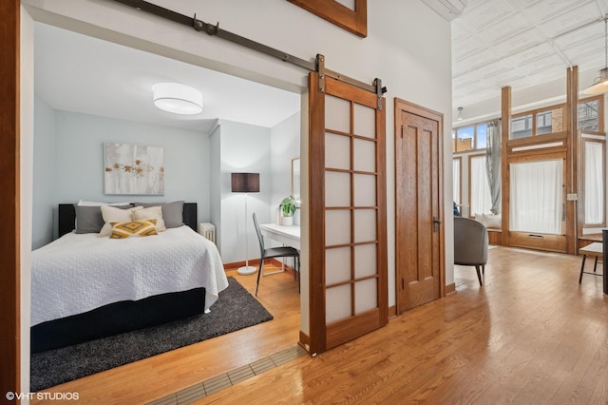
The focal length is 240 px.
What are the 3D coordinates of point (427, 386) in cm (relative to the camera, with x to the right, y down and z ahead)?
(77, 115, 153)

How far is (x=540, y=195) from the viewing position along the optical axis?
5293mm

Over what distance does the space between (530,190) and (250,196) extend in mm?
6081

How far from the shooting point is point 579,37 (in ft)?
12.3

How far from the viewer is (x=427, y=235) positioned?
275 cm

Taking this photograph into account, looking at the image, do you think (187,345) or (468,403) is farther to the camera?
(187,345)

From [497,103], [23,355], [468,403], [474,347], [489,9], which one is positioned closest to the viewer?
[23,355]

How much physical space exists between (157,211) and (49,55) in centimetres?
210

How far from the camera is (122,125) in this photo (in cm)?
416

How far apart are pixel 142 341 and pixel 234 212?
2.54 m

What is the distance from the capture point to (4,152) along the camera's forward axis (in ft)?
3.32

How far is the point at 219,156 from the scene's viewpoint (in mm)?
4254

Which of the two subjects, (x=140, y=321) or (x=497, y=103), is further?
(x=497, y=103)

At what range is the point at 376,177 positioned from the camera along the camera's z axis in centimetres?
226

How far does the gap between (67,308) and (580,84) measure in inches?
337

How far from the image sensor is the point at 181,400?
4.78ft

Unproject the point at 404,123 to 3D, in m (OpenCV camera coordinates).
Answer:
(1.03, -0.82, 2.52)

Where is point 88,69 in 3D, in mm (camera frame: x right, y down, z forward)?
(-2308, -1422, 2627)

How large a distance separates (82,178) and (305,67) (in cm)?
416

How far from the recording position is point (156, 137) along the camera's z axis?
442cm

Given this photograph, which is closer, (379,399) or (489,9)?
(379,399)

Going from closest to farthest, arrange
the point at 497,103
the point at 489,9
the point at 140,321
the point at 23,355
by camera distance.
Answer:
the point at 23,355, the point at 140,321, the point at 489,9, the point at 497,103

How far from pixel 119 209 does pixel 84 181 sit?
1026mm
